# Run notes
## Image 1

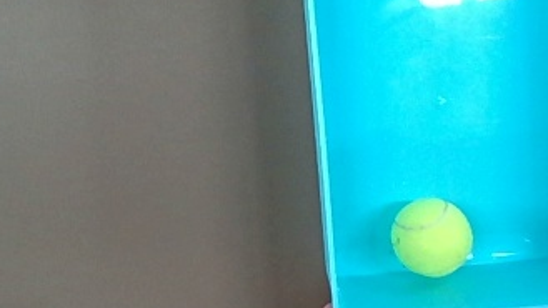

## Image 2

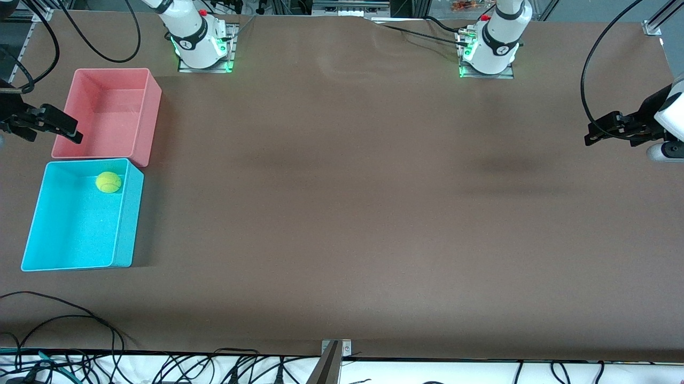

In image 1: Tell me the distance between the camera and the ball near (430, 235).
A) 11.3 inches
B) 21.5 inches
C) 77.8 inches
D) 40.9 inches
B
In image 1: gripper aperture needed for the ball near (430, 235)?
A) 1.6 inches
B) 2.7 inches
B
